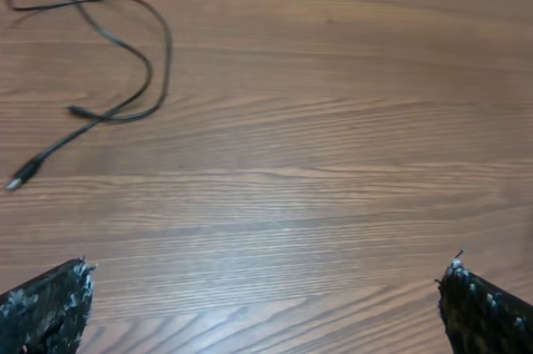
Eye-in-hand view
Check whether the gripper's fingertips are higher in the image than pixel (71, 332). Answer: yes
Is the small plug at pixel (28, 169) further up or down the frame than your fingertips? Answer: up
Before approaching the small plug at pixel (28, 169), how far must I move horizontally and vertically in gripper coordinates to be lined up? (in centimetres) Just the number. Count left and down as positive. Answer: (+26.5, +11.6)
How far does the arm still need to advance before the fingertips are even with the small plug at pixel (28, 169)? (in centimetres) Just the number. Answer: 27.4
